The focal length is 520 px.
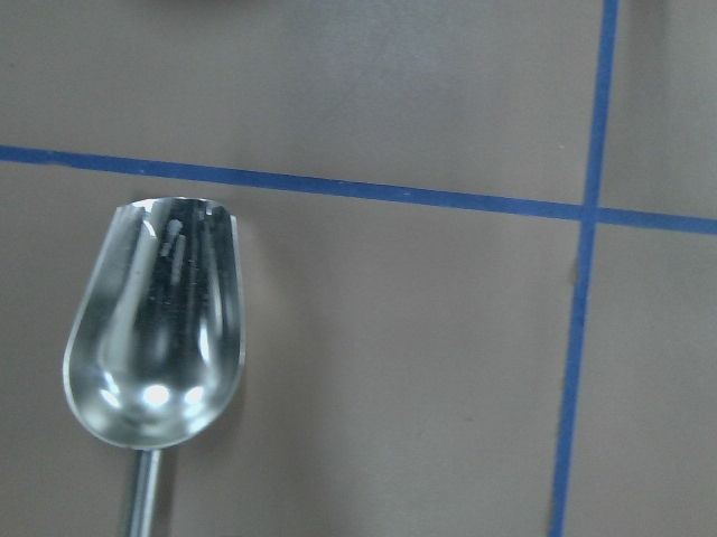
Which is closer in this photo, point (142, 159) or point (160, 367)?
point (160, 367)

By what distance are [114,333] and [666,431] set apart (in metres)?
0.350

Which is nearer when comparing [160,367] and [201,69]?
[160,367]

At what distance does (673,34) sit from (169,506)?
44.8cm

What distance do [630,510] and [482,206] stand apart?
0.218 meters

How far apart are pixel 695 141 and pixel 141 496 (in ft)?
1.390

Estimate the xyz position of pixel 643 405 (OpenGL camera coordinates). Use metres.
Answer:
(0.184, -0.090, -0.335)

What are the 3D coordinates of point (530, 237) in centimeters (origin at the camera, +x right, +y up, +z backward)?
(11.0, 1.9, -33.6)

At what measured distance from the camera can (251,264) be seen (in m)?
0.331

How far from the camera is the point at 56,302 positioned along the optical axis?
329 millimetres

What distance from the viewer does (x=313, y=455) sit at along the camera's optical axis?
32.9 cm

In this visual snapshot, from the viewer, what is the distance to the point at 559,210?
1.103 feet

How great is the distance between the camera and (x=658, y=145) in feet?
1.112

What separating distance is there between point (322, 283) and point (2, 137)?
225 mm

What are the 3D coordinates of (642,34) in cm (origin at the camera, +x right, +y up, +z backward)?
(18.7, 15.4, -34.1)

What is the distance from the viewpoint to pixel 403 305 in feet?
1.092

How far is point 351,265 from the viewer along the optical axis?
0.333 m

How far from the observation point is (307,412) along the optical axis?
330mm

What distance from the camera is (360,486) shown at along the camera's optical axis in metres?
0.329

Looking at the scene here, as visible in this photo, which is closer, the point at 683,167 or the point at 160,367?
the point at 160,367

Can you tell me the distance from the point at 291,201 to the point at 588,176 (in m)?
0.194
